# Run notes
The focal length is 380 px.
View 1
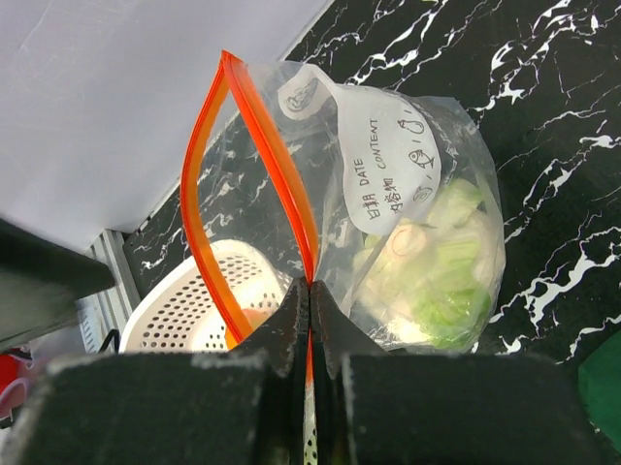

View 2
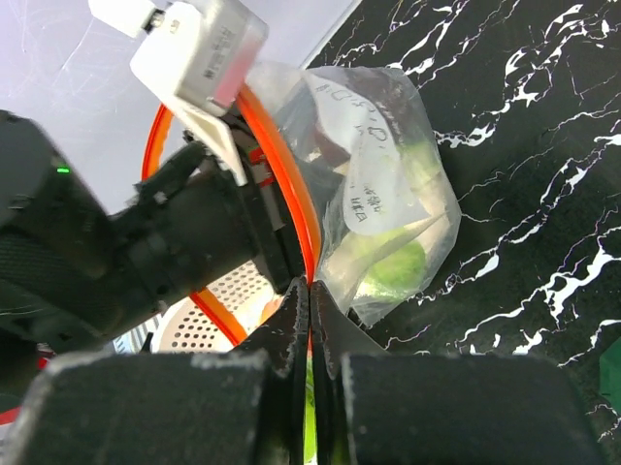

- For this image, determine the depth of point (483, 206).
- ~13.8 inches
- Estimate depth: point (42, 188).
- ~5.1 inches
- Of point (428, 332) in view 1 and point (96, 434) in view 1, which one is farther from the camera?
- Point (428, 332) in view 1
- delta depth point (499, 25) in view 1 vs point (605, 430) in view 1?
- ~4.1 inches
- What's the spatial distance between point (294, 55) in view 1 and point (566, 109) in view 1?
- ~12.3 inches
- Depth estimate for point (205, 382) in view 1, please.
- ~1.3 inches
